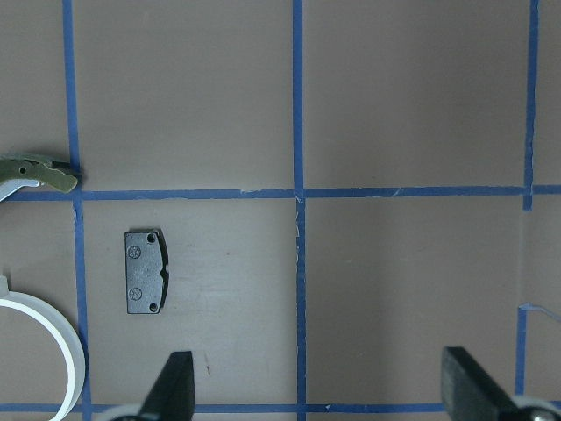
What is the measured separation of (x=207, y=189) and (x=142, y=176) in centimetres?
7.1

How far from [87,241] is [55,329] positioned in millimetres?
95

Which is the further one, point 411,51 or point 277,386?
point 277,386

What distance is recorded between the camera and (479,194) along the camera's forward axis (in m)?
0.43

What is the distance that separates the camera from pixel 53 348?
0.45 metres

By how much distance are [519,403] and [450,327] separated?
4.66 inches

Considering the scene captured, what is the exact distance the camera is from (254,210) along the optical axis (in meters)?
0.44

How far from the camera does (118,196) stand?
1.430 ft

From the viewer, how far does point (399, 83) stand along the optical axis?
42.4cm

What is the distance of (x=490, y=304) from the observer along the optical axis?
0.44 meters

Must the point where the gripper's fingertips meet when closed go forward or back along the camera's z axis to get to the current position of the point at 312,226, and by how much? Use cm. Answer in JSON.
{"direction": "forward", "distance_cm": 27.6}

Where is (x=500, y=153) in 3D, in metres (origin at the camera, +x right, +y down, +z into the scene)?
(0.229, -0.059, 0.428)

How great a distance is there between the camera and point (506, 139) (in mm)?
427

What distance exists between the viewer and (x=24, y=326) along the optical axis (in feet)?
1.46

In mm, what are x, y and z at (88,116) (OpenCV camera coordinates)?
(-207, -99, 430)

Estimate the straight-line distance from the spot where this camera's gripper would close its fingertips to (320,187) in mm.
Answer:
286

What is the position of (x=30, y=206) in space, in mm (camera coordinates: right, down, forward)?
(-275, -3, 437)

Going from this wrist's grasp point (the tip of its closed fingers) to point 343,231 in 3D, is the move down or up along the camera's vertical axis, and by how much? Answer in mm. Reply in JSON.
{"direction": "up", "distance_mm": 35}

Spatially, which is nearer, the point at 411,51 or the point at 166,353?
the point at 411,51

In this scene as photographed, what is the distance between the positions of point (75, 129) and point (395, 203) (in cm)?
35.0

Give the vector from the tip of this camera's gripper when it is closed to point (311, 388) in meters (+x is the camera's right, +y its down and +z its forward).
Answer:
(0.018, 0.141, 0.290)

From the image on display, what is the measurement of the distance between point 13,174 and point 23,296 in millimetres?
133

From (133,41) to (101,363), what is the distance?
13.81 inches

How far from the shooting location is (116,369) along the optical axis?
45.0 centimetres
